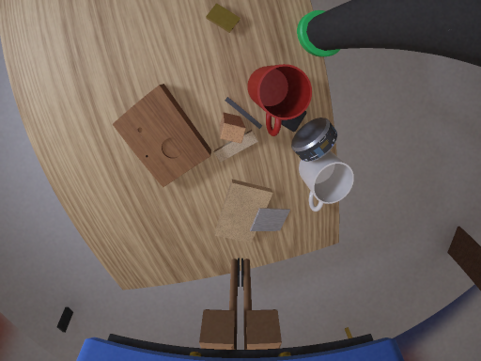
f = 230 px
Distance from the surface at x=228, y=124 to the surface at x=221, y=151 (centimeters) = 11.0
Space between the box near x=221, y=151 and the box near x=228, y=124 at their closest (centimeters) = 1.5
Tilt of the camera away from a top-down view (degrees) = 27
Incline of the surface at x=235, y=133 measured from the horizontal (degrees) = 0
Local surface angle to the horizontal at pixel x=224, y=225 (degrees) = 1
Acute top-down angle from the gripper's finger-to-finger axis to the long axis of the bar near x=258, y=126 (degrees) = 40
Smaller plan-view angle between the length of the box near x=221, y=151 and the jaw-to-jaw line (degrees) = 29
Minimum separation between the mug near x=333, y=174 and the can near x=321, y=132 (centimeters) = 1.6
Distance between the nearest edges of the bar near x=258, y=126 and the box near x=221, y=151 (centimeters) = 1.0
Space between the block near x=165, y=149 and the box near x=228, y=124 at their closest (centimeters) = 4.1
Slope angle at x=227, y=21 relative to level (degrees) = 0
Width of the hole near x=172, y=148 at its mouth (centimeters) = 3.9
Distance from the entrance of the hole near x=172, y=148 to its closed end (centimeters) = 0.5
